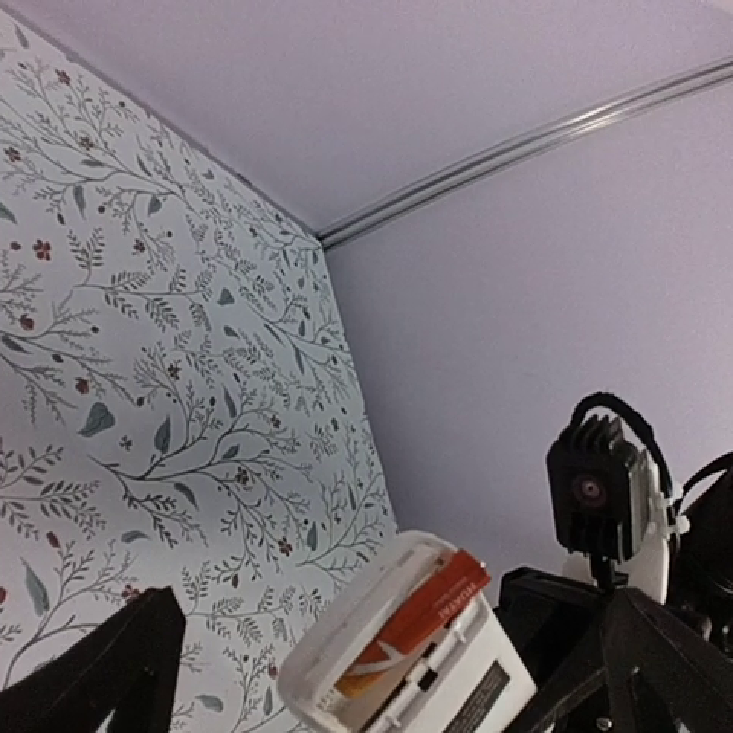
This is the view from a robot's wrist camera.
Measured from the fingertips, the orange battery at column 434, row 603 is 2 centimetres away.
